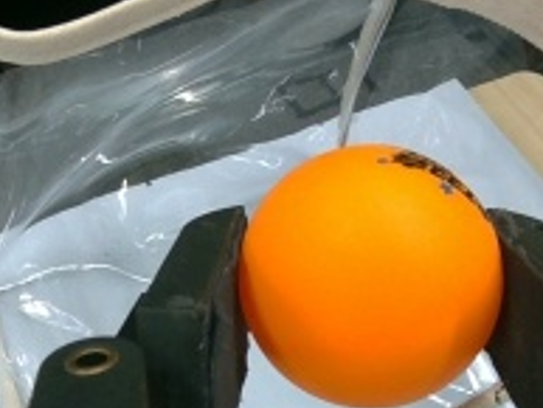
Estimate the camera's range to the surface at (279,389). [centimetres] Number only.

32.1

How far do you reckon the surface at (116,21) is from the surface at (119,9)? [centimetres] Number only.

0.3

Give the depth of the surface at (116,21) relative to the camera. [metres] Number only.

0.176

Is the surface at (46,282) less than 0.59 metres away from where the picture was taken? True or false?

True

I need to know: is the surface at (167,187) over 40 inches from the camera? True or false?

False

